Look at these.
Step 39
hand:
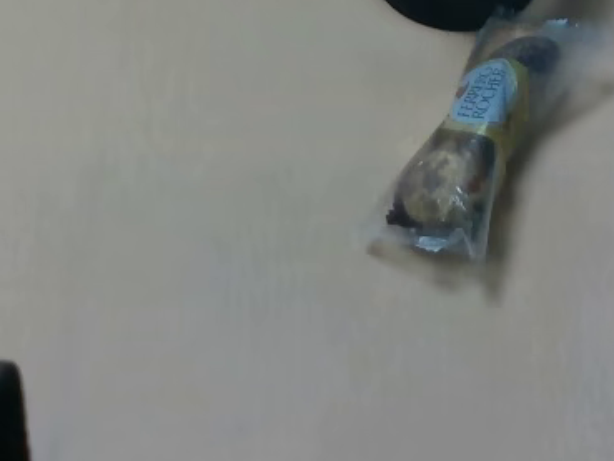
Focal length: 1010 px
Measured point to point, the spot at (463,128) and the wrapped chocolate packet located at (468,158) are 0.6 inches apart.
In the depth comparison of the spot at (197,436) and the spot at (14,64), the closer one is the spot at (197,436).
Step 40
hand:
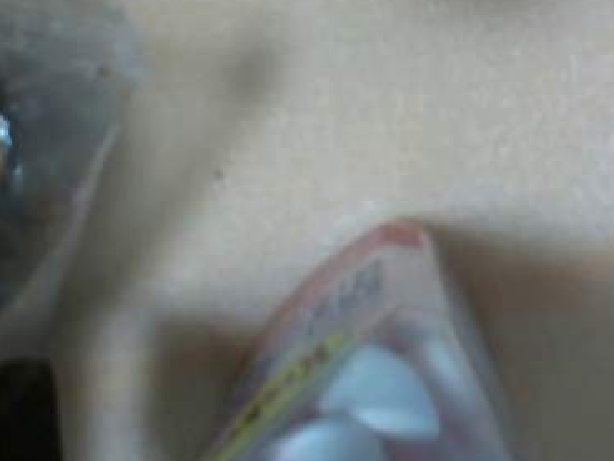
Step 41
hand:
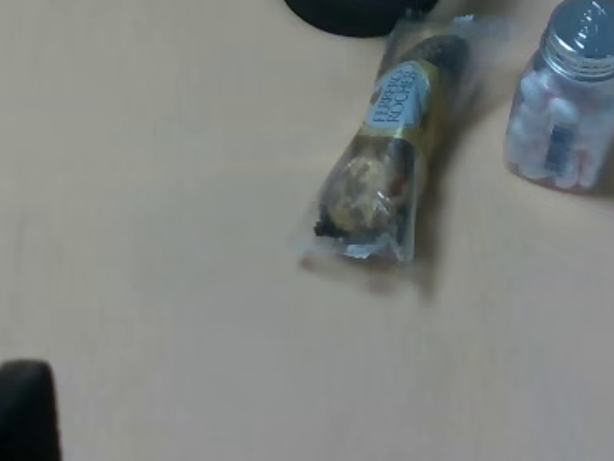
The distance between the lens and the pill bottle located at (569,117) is 15.1 inches.
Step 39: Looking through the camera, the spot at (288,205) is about 16.7 inches away.
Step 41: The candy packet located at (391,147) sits 15.5 inches from the camera.
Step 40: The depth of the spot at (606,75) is 4.5 inches.
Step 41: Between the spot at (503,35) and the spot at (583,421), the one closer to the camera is the spot at (583,421).
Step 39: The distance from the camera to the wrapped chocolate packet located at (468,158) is 15.3 inches.
